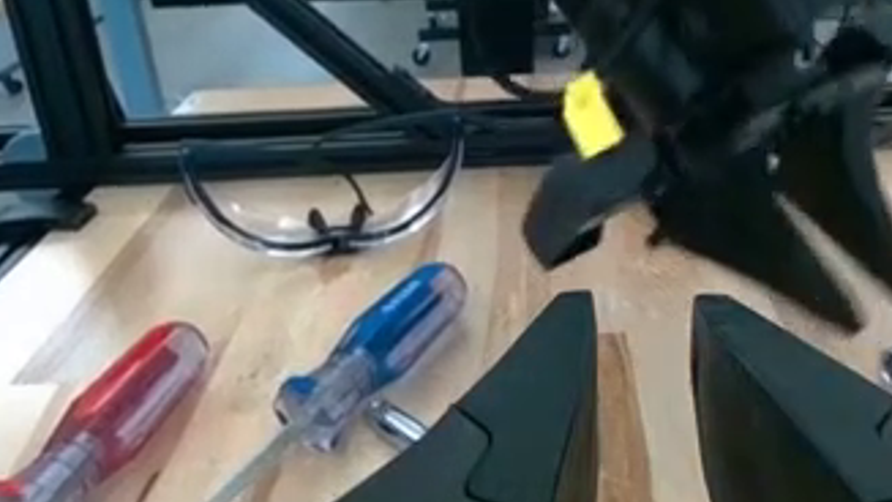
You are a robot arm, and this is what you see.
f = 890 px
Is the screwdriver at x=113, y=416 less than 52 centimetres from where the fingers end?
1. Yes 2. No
1
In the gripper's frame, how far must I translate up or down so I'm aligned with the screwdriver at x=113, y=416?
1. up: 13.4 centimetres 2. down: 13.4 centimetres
2
